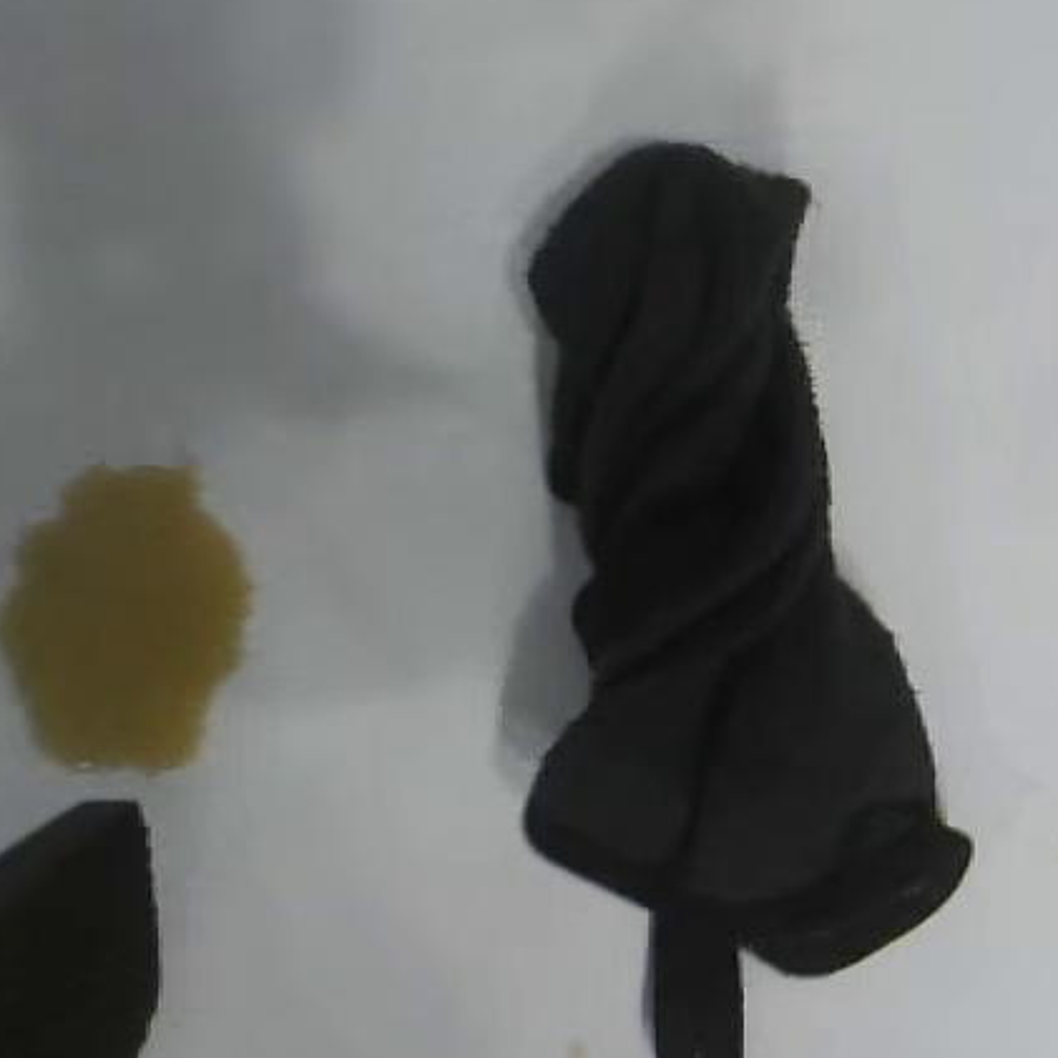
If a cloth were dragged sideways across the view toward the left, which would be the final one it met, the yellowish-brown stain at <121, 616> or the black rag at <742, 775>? the yellowish-brown stain
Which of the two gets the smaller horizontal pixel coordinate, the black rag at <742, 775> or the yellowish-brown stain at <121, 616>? the yellowish-brown stain
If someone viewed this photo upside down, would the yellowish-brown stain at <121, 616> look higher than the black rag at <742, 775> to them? no
